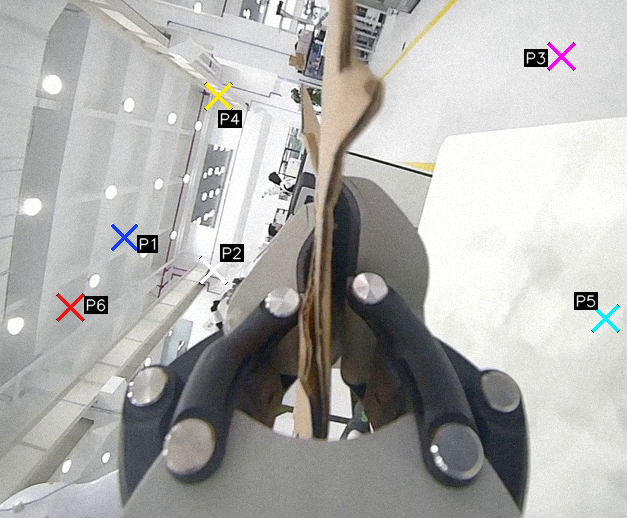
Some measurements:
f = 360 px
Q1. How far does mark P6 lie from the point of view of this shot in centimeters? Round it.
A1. 554

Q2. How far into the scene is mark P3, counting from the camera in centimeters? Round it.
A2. 116

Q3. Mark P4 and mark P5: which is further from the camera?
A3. mark P4

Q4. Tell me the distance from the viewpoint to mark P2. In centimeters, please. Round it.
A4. 738

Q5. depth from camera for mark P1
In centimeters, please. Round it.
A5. 633

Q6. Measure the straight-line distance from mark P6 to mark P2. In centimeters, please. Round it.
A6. 250

